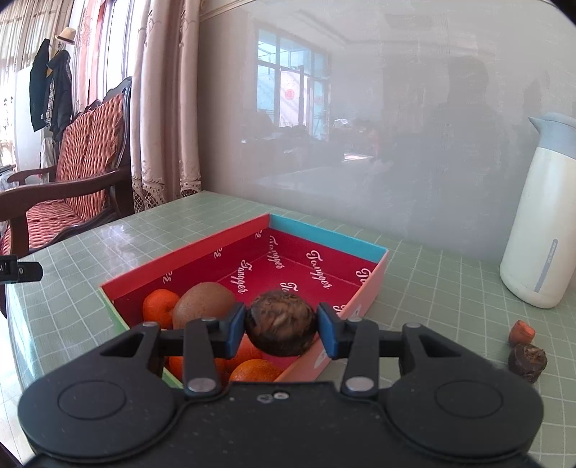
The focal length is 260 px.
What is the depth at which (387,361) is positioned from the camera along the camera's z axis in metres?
0.20

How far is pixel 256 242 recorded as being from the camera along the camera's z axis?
1.127 feet

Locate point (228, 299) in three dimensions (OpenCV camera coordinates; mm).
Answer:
(-44, 45, 213)

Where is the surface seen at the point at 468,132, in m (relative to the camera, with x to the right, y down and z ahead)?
(0.304, -0.184, 0.332)

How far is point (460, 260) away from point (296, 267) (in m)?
0.27

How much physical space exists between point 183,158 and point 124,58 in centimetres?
106.6

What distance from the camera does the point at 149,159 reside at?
2.010 feet

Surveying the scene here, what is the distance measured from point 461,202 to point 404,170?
11.7cm

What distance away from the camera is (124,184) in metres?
0.71

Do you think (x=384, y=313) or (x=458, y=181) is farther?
(x=458, y=181)

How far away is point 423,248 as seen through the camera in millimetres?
396

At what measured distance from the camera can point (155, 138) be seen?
0.60 meters

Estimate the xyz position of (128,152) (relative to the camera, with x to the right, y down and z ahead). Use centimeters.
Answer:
(-48.4, -29.3, 71.0)

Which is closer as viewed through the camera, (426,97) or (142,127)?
(426,97)

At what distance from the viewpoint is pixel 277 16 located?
44.1cm

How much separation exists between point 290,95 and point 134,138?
0.43 m

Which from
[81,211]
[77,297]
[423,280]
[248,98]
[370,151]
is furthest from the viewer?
[81,211]

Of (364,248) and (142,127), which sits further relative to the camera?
(142,127)

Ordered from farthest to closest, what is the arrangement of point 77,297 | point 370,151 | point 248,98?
1. point 248,98
2. point 370,151
3. point 77,297

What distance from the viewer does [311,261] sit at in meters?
0.33

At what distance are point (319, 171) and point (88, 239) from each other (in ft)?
1.52

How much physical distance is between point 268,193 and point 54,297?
49.3 cm

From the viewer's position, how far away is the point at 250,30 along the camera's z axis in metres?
0.49
